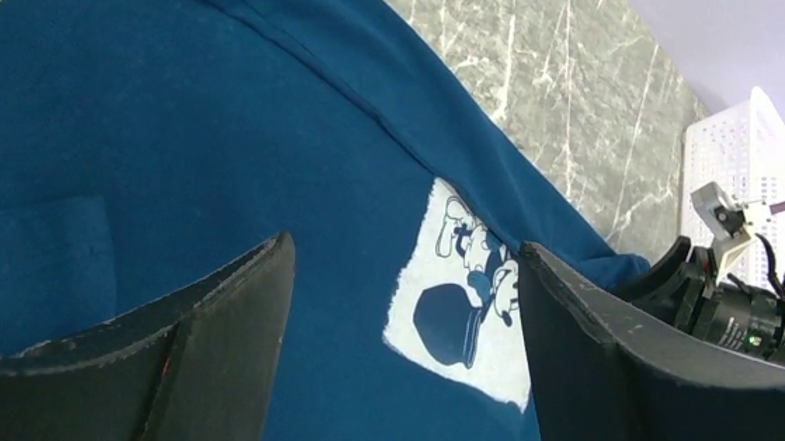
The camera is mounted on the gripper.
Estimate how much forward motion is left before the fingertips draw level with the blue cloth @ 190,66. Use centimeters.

14 centimeters.

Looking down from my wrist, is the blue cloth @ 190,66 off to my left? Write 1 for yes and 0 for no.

1

